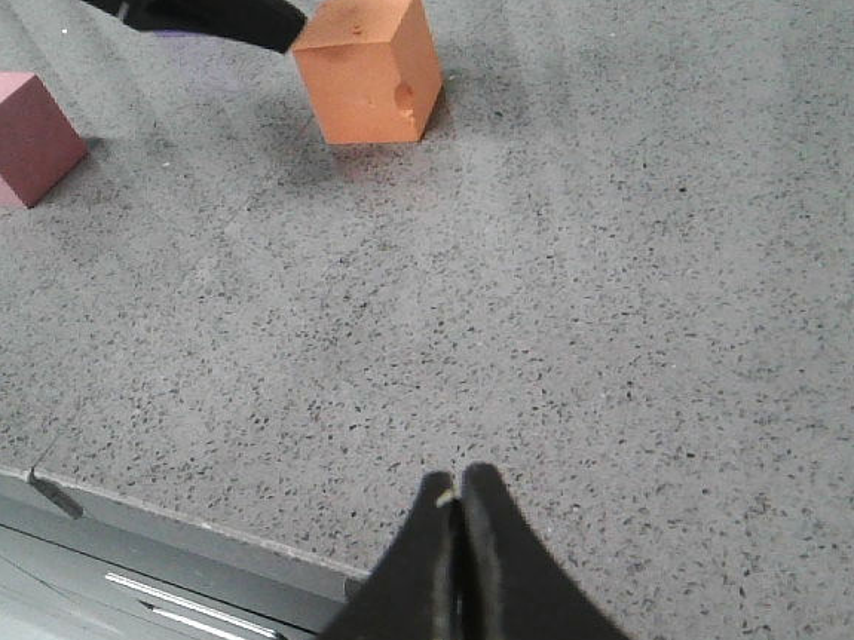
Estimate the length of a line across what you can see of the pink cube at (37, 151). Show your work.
True span ≈ 7.5 cm
Endpoints: (37, 77), (37, 201)
Apparent span = 201 - 77 = 124 px
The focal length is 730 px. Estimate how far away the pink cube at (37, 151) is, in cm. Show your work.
Distance = focal length · true span / apparent span = 730 · 7.5 / 124 = 44.2 cm
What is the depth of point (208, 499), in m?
0.292
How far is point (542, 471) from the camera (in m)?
0.268
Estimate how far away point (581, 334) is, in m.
0.306
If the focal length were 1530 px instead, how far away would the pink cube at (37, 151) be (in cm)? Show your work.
Distance = focal length · true span / apparent span = 1530 · 7.5 / 124 = 92.5 cm
